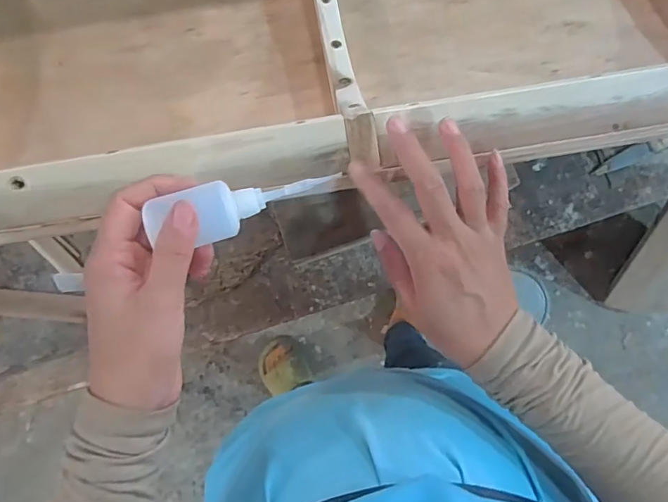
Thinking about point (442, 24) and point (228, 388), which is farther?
point (228, 388)

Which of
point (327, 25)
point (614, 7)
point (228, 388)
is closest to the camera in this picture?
point (327, 25)

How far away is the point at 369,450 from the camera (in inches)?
12.59

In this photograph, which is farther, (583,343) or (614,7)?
(583,343)

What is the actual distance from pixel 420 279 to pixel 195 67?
309mm

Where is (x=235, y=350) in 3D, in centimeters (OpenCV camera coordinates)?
(-24.4, 24.0, 129.8)

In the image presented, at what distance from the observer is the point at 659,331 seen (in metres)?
1.30

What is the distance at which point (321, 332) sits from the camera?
4.305ft

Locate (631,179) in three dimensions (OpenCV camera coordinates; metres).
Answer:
(0.292, -0.071, 0.484)

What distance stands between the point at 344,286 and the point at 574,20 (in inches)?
13.86

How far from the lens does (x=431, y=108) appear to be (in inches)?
13.00

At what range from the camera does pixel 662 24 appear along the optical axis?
0.47 meters

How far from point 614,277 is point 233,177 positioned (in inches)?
48.76

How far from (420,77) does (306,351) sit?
0.94 meters

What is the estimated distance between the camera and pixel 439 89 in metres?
0.45

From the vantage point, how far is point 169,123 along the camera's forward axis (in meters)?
0.44

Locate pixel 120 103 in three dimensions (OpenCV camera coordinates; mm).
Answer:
(-198, -138, 456)

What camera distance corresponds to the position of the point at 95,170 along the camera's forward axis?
1.105ft

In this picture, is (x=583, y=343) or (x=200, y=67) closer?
(x=200, y=67)

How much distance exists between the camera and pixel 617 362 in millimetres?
1306

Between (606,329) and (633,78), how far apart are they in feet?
3.68

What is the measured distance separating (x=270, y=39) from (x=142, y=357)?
0.34 metres

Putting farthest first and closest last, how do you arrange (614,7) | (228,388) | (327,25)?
(228,388), (614,7), (327,25)
